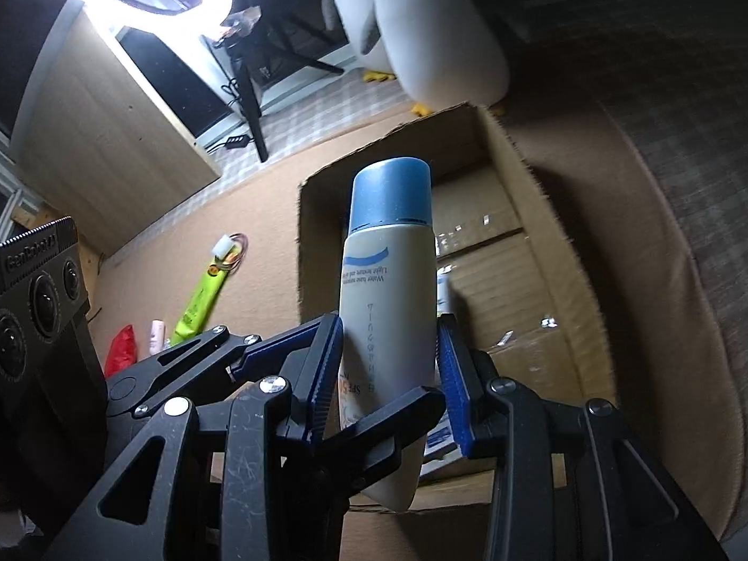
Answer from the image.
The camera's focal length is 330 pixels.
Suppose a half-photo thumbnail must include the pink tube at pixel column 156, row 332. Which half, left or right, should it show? left
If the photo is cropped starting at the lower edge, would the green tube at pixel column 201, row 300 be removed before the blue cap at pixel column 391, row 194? yes
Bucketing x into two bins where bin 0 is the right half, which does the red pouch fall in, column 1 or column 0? column 1
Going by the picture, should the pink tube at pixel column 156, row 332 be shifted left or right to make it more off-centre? left
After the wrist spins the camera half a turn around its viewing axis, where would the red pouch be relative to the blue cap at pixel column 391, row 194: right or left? right
